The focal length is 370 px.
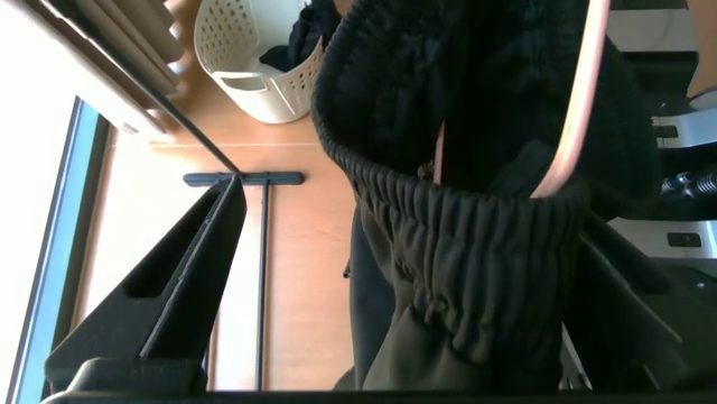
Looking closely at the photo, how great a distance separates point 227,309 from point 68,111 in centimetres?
91.8

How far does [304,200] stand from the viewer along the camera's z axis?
125.3 centimetres

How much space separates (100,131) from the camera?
4.280 ft

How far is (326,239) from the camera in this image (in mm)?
1217

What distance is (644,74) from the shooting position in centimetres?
37.1

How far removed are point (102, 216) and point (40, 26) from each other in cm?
64.8

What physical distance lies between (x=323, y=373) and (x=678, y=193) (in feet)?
3.388

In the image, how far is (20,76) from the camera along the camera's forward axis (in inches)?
45.21

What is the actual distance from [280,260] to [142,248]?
1.572 feet

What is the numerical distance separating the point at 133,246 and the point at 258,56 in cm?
79.0

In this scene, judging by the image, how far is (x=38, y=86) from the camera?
3.889ft

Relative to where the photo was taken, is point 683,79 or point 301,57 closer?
point 683,79

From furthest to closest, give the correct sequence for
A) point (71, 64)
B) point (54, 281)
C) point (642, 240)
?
1. point (54, 281)
2. point (71, 64)
3. point (642, 240)

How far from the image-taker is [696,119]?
345 millimetres

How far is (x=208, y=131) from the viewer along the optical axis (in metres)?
1.332

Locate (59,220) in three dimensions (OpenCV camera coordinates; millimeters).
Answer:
(-991, 62, 1212)

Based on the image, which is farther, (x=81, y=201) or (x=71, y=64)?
(x=81, y=201)

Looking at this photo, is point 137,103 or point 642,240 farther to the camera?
point 137,103

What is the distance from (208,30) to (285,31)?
30.0cm

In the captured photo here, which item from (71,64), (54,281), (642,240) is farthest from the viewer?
(54,281)

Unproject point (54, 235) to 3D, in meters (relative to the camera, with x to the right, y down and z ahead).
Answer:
(-0.998, 0.109, 1.197)

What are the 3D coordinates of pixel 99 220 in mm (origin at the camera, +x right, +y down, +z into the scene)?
(-892, 64, 1260)

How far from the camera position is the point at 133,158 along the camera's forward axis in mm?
1315
